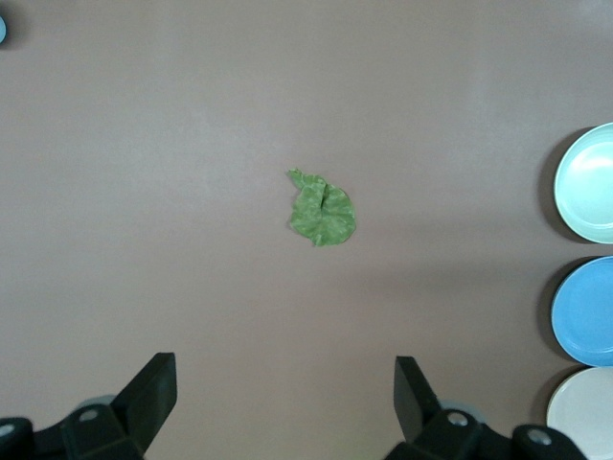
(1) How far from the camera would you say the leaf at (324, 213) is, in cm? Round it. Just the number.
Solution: 63
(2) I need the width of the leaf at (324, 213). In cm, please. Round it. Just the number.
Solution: 10
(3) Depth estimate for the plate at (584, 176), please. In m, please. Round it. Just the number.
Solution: 0.62
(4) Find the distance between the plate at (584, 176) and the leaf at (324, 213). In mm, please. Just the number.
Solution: 441
